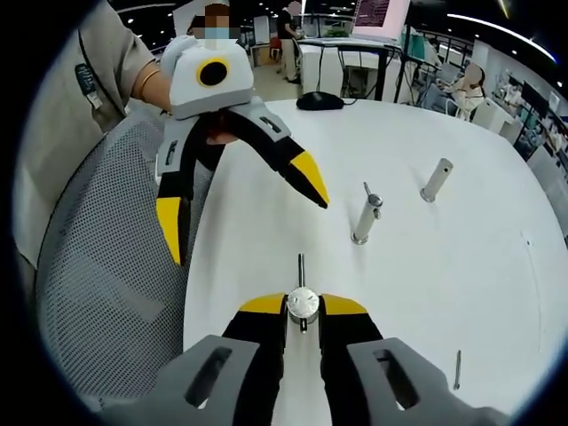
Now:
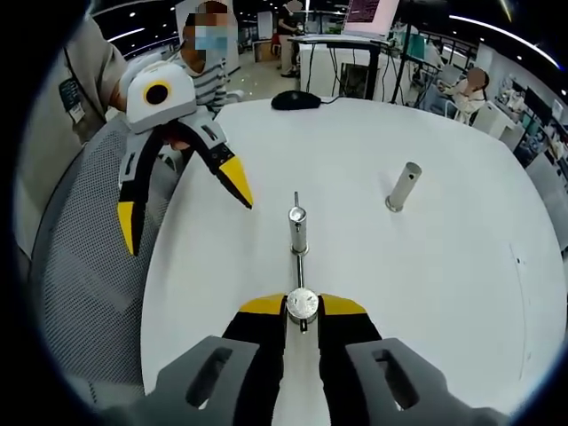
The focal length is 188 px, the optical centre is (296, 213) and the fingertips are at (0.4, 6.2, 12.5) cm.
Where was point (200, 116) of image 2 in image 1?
[255, 107]
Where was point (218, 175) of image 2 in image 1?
[283, 171]
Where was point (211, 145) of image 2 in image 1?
[276, 137]
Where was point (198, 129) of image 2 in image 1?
[256, 120]
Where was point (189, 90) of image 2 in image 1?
[248, 74]
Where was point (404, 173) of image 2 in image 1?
[439, 167]
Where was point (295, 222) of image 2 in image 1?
[374, 208]
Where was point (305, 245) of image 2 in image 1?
[367, 234]
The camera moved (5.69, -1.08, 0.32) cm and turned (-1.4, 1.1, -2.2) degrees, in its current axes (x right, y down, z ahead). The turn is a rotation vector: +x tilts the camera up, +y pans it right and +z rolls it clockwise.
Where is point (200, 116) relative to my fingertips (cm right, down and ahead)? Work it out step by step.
Match in image 1: (255, 107)
Lens distortion: too large to triangulate
Estimated depth ≈ 16.2 cm
Right of the camera ≈ -10.3 cm
Down from the camera ≈ -10.4 cm
Offset = (right, down, depth) - fingertips = (-10.3, -10.4, 16.2) - (0.4, 6.2, 12.5) = (-10.7, -16.6, 3.7) cm
Between the fingers? no
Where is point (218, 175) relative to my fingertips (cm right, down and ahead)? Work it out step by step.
Match in image 1: (283, 171)
Lens distortion: too large to triangulate
Estimated depth ≈ 15.6 cm
Right of the camera ≈ -7.0 cm
Down from the camera ≈ -3.4 cm
Offset = (right, down, depth) - fingertips = (-7.0, -3.4, 15.6) - (0.4, 6.2, 12.5) = (-7.4, -9.6, 3.1) cm
Between the fingers? no
